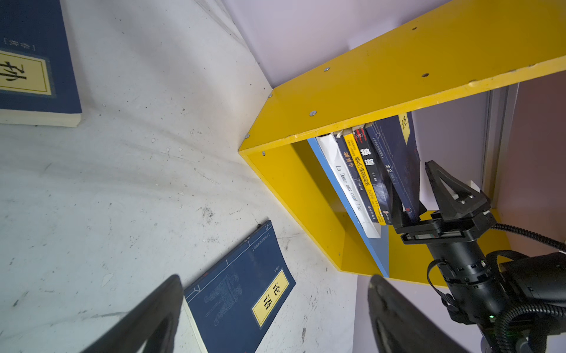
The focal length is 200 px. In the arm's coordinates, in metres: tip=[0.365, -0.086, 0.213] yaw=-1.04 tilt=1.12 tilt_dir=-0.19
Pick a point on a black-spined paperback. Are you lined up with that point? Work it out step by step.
Black-spined paperback: pixel (368, 159)
Where the gripper would land if lowered vertically: (123, 261)
Error right in the picture ~ 0.186 m
Error up in the picture ~ 0.111 m
Picture right, in the arm's axes = (cos(yaw), sin(yaw)) = (cos(-1.04), sin(-1.04)) = (0.506, -0.862)
Picture up, in the arm's axes = (-sin(yaw), cos(yaw)) = (0.862, 0.506)
Move = error right * picture right + error up * picture up = 0.186 * (0.506, -0.862) + 0.111 * (0.862, 0.506) = (0.190, -0.104) m
New position = tip + move = (0.365, -0.086) + (0.190, -0.104) = (0.555, -0.190) m
Distance to move = sqrt(0.190**2 + (-0.104)**2) = 0.217 m
Lined up (within 0.02 m)? 0.217 >= 0.02, so no
